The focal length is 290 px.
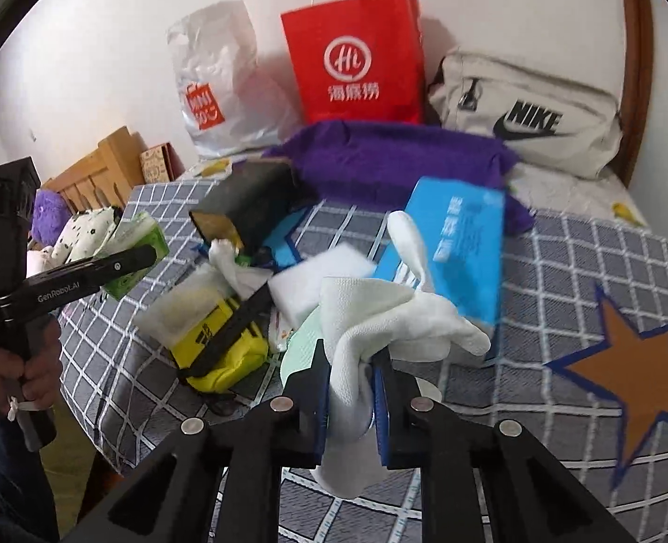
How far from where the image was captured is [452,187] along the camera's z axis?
24.3 cm

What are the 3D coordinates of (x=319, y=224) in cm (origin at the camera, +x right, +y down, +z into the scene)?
(-1.7, -5.4, 32.9)

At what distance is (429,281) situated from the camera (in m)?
0.134

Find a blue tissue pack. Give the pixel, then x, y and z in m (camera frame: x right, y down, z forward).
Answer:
(463, 246), at (0.092, -0.018, 0.190)

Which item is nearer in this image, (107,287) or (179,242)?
(107,287)

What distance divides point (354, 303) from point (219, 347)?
0.150 m

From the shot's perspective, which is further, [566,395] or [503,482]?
[566,395]

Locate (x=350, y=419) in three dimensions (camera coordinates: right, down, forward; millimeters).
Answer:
(5, 50, 88)

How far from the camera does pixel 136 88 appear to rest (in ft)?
2.122

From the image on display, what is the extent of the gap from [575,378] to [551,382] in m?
0.024

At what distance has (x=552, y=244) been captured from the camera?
0.793ft

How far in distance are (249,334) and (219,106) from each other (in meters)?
0.452

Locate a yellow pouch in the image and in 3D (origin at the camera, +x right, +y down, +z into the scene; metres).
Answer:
[223, 350], at (-0.086, 0.060, 0.206)

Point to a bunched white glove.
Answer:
(393, 312)

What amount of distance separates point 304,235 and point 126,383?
253mm

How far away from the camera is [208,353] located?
0.669ft

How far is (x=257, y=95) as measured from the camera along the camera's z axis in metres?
0.460

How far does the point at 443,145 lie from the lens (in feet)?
1.341

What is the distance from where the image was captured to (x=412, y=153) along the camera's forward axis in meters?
0.420

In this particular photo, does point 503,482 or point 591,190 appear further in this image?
point 591,190

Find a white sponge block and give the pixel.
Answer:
(317, 284)
